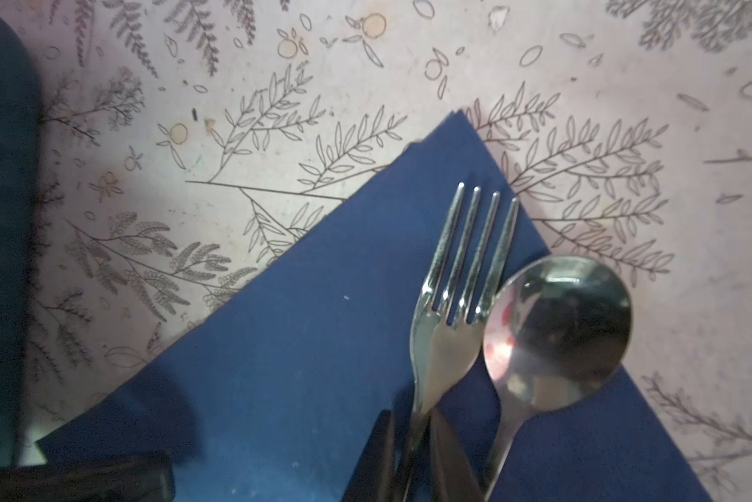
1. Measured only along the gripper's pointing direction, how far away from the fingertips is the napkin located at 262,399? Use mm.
About 15 millimeters
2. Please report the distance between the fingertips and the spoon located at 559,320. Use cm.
About 5.6 centimeters
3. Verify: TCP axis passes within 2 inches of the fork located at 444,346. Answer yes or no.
Yes
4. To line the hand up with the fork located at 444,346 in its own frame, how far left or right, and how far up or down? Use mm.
Right by 11 millimeters, up by 23 millimeters
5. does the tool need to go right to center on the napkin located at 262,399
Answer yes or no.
No
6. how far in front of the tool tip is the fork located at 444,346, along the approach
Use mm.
About 10 millimeters
